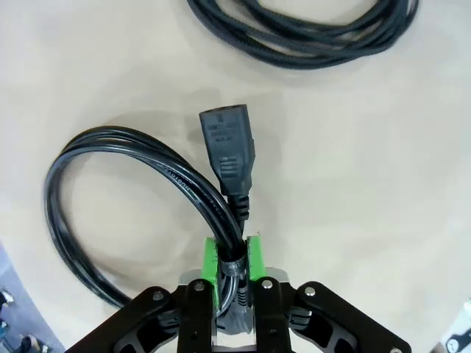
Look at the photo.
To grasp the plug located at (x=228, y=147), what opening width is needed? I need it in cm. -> 1.8cm.
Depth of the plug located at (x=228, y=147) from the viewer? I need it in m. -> 0.121m.
